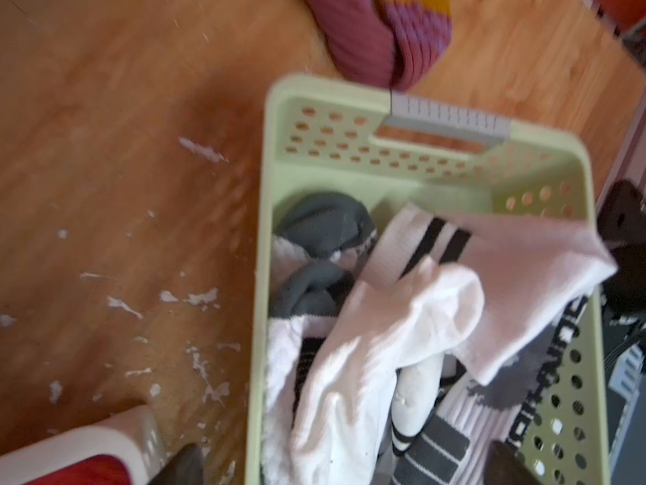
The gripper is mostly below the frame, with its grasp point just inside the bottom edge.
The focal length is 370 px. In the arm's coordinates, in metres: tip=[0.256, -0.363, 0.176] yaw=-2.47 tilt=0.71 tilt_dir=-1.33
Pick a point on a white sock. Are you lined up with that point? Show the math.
White sock: at (403, 324)
Spot straight below the gripper: (282, 396)
Error right in the picture ≈ 0.056 m
Error up in the picture ≈ 0.031 m
Picture right, in the arm's axes = (cos(yaw), sin(yaw)) = (cos(-2.47), sin(-2.47)) = (-0.783, -0.622)
Picture up, in the arm's axes = (-sin(yaw), cos(yaw)) = (0.622, -0.783)
Move = error right × picture right + error up × picture up = 0.056 × (-0.783, -0.622) + 0.031 × (0.622, -0.783) = (-0.025, -0.059) m
Goal = tip + move = (0.256, -0.363) + (-0.025, -0.059) = (0.231, -0.422) m
Distance to move = √((-0.025)² + (-0.059)²) = 0.064 m
Lined up (within 0.02 m)? 0.064 ≥ 0.02, so no
